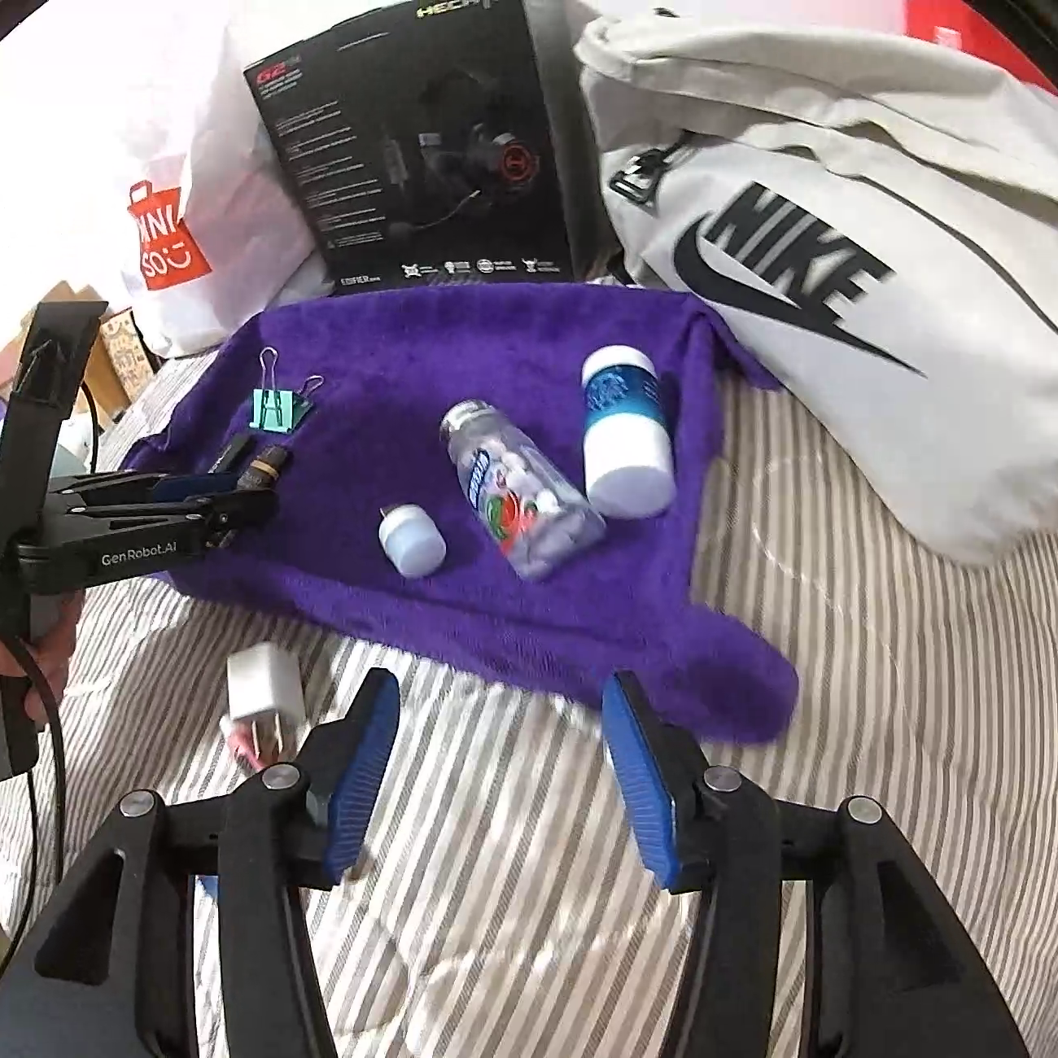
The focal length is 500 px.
Prompt: Give me the range from the camera to the small white cap at pixel column 413, row 539. Tell me briefly.
Response: Its depth is about 19.8 cm.

Prompt: Planning a pinch grasp on the small white cap at pixel column 413, row 539: how wide is it? Tell me briefly.
Response: My estimate is 2.4 cm.

